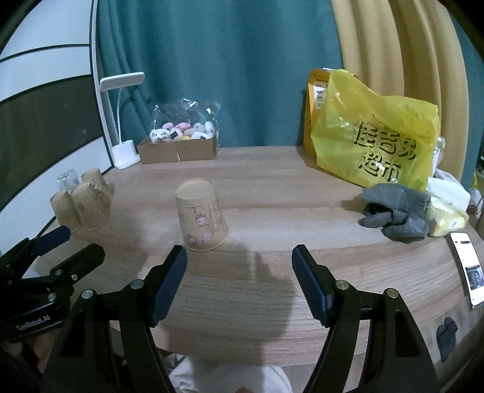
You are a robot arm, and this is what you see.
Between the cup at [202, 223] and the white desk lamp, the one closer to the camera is the cup.
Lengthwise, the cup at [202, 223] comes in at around 10.0 cm.
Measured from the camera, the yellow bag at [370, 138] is 31.9 cm away.
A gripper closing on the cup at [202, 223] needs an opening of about 5.6 cm.
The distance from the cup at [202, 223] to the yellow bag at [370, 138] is 38.2 cm.
